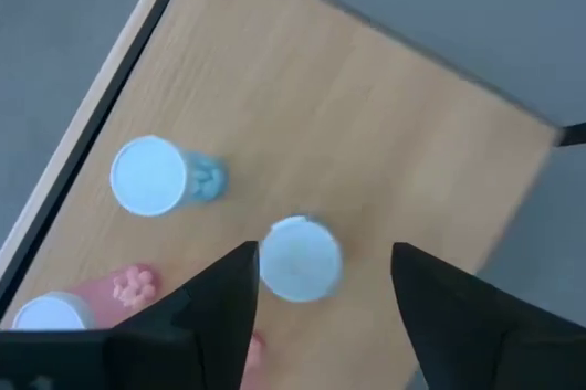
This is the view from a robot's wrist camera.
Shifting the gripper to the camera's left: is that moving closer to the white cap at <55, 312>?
yes
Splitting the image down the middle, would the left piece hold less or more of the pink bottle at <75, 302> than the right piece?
more
